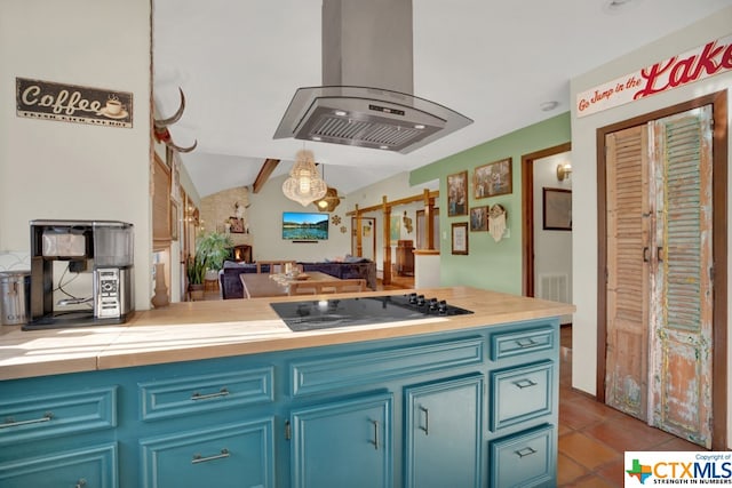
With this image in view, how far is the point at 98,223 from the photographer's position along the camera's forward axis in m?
1.24

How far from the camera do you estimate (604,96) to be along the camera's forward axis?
249 centimetres

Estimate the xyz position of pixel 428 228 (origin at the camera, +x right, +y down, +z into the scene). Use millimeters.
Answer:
(1220, -313, 6703)

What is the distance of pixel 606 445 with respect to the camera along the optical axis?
2.03m

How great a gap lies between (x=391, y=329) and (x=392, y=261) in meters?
10.6

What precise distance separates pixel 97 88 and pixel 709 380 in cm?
340

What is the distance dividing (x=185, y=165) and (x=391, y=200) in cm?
435

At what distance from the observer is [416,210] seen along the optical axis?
1072 centimetres

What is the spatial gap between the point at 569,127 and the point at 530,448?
2.98 meters

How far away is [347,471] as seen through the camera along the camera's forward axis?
1201mm

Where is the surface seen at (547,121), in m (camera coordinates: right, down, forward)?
(1.89, -1.28, 3.58)

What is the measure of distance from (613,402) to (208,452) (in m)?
2.68

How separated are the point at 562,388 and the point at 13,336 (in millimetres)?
3319

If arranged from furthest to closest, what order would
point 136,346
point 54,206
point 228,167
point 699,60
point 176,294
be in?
1. point 228,167
2. point 176,294
3. point 699,60
4. point 54,206
5. point 136,346

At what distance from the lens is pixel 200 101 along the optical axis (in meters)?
3.15

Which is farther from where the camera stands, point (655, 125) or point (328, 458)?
point (655, 125)

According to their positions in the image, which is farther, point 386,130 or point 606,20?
point 606,20

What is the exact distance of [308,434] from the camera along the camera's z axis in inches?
44.9

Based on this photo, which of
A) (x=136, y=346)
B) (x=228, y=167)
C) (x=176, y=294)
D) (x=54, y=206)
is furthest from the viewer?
(x=228, y=167)

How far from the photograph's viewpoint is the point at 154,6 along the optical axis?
1.86 meters

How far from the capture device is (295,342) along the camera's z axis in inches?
43.3

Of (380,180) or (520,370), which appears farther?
(380,180)

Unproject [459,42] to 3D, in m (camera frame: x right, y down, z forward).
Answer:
(0.61, -1.32, 2.25)
